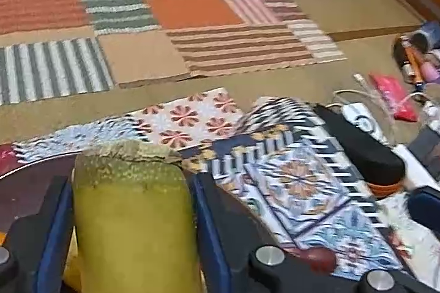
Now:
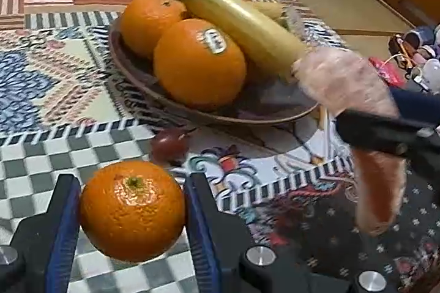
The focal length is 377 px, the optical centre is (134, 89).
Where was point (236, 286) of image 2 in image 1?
on the gripper
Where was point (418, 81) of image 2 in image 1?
[436, 127]
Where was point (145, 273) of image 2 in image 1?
out of view
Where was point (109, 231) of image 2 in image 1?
out of view
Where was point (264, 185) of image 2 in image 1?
out of view
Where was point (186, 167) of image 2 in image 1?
out of view
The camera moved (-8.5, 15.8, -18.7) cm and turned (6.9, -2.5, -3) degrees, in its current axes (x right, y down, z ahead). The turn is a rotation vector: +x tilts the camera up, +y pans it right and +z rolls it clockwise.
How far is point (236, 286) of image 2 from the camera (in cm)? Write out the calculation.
In image 1: it moves with the camera, so can't triangulate
Estimated depth ~ 7.3 cm
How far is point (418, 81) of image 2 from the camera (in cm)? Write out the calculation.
In image 1: (436, 127)
Lens distortion: too large to triangulate
Estimated depth ~ 62.0 cm
